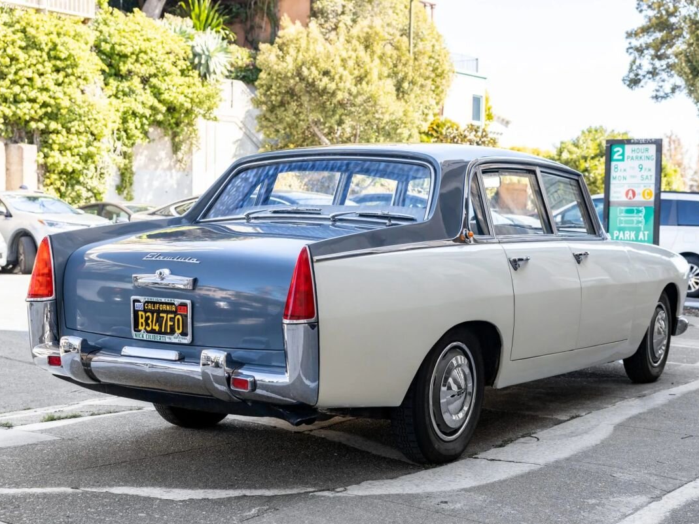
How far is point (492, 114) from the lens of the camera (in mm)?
53827

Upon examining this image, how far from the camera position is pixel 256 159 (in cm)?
613

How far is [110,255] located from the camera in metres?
4.95

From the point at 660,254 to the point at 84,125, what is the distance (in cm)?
2368

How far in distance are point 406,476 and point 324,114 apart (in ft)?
92.9

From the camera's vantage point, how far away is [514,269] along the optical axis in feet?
18.4

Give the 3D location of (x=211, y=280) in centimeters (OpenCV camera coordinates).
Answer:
(-65, 9, 457)

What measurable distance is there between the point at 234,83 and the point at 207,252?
31596 mm

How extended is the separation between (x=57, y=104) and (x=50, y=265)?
2371cm

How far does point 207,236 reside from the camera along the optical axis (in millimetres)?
5098

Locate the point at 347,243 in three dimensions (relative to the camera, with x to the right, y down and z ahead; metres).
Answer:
(-0.01, -0.09, 4.54)

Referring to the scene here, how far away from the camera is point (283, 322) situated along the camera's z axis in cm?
434

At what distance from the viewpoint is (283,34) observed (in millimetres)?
33400

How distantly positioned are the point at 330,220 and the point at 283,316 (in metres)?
1.12

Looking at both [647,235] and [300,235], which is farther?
[647,235]

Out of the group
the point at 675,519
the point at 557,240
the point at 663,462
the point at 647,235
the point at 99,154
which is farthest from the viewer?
the point at 99,154

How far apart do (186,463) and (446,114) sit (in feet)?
148

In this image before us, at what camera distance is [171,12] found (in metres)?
40.4

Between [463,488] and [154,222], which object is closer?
[463,488]

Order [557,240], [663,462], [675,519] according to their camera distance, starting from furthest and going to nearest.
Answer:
[557,240]
[663,462]
[675,519]

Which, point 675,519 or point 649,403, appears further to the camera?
point 649,403

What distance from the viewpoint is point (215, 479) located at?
4792 mm

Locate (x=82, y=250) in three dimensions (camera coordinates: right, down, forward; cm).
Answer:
(-142, -6, 511)
